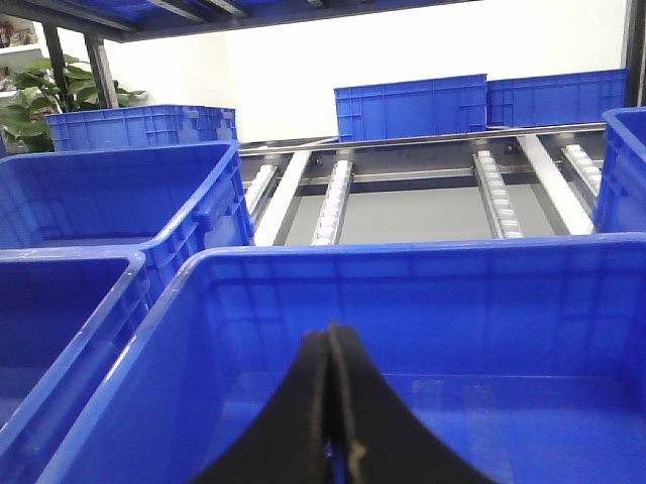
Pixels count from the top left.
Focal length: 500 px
Moving straight along its axis, the tool tip reaches the level of the blue crate at pixel (510, 342) after 32.2 cm.
Taken left-right from the claw, the blue crate at pixel (510, 342) is located 18.0 cm right.
